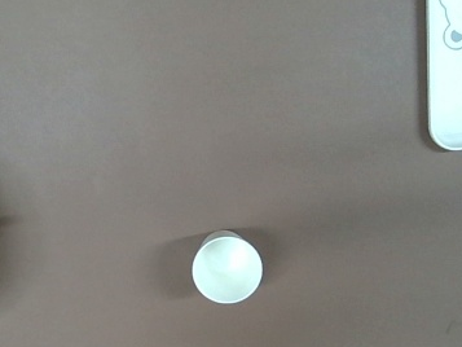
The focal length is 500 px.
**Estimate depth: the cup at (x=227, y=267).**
About 555 mm.

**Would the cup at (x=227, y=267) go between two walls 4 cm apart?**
No

